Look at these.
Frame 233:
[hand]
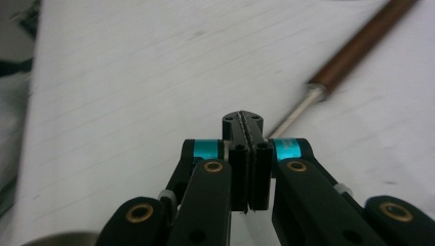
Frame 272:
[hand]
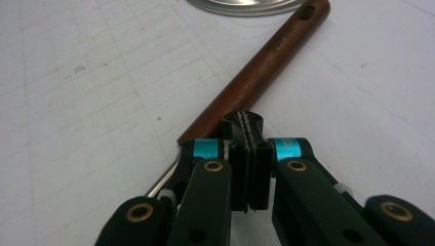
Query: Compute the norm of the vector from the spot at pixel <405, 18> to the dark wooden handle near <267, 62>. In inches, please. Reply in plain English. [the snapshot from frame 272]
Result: The distance separating the spot at pixel <405, 18> and the dark wooden handle near <267, 62> is roughly 3.6 in.
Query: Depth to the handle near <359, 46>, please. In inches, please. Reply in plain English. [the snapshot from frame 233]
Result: Seen from the camera, the handle near <359, 46> lies at a depth of 5.8 in.
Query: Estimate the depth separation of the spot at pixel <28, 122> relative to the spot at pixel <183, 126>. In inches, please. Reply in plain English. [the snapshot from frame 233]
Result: The spot at pixel <28, 122> is farther from the camera than the spot at pixel <183, 126> by 1.4 in.
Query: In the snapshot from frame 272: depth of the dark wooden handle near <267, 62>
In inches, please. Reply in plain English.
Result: Looking through the camera, the dark wooden handle near <267, 62> is about 4.7 in away.
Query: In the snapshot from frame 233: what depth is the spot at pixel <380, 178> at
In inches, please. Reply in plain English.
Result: The distance from the camera to the spot at pixel <380, 178> comes out to 4.3 in.
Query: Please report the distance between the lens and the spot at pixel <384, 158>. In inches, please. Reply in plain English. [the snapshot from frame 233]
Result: Along the camera's viewing axis, the spot at pixel <384, 158> is 4.5 in out.
